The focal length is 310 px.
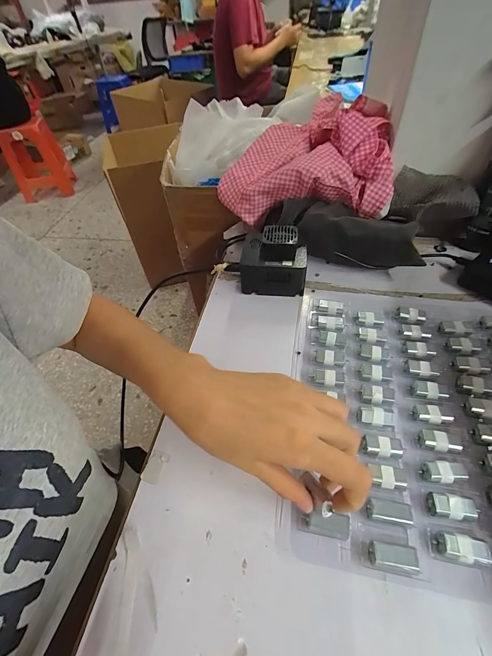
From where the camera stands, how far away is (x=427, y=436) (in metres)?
0.249

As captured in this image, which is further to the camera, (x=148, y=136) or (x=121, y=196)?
(x=148, y=136)

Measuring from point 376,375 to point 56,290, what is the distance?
11.20 inches

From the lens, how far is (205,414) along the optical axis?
18.6 centimetres

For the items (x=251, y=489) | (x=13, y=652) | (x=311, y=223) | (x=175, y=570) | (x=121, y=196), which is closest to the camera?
(x=13, y=652)

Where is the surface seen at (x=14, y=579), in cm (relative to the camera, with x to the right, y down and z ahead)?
(-12.3, 13.3, 16.5)

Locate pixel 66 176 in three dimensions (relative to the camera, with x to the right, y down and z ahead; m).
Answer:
(-1.288, -1.088, 2.235)

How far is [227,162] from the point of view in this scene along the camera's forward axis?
511mm

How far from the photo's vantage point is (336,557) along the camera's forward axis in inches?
8.08

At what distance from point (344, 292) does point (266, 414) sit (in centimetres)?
24.4

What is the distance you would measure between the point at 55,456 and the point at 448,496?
10.41 inches

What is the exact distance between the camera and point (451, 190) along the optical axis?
0.403m

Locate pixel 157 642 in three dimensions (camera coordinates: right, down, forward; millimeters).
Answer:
(-52, 187, 185)

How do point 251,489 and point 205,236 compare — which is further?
point 205,236

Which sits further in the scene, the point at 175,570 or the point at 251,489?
the point at 251,489

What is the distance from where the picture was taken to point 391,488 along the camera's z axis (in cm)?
22.9

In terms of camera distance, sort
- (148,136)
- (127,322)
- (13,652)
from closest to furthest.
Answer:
(13,652) → (127,322) → (148,136)

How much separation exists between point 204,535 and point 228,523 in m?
0.018

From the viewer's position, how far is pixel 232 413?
0.186 metres

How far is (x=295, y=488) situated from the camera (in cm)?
20.5

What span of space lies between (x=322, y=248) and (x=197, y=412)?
284 mm

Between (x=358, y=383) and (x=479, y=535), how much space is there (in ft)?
0.425

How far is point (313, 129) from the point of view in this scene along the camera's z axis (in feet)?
1.534
